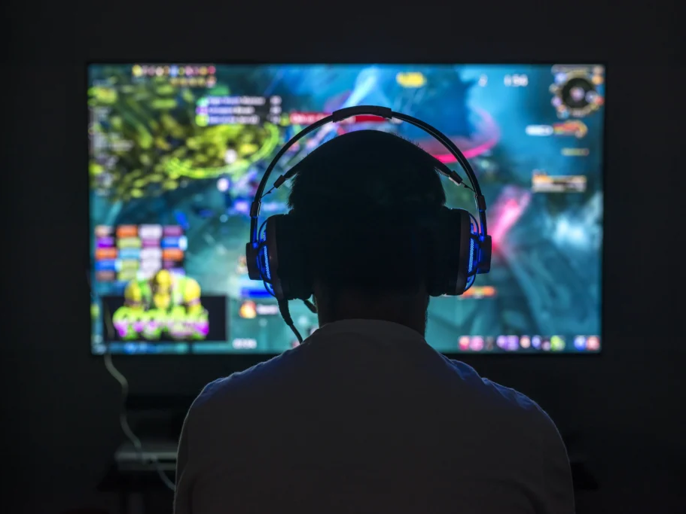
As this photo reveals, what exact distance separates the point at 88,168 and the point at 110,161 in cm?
9

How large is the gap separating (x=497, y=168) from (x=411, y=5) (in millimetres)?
756

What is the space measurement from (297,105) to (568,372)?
1475 mm

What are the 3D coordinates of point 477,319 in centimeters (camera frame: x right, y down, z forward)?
(50, 23, 239)

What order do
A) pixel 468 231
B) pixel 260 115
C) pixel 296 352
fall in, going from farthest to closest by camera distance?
1. pixel 260 115
2. pixel 468 231
3. pixel 296 352

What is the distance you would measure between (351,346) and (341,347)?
0.04 feet

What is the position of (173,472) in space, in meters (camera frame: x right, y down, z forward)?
(-0.56, 0.71, 2.12)

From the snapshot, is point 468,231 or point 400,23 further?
point 400,23

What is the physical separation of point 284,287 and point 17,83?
196cm

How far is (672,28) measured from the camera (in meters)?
2.56

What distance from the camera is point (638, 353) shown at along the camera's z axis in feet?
8.43

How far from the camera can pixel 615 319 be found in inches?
101

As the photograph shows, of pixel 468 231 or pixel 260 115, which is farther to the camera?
pixel 260 115

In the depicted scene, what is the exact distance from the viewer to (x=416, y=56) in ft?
8.37

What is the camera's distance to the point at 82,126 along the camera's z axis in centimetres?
251

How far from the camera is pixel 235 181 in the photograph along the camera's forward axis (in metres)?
2.34

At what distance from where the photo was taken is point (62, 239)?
2.53 metres

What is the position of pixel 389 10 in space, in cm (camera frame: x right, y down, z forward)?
(18, -97, 255)

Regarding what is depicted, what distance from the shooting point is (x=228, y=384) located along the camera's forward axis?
0.82m

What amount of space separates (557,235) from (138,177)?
5.11ft

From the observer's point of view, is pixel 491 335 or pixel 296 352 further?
pixel 491 335

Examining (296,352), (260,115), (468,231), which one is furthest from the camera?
(260,115)

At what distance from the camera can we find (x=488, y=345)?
2395 millimetres
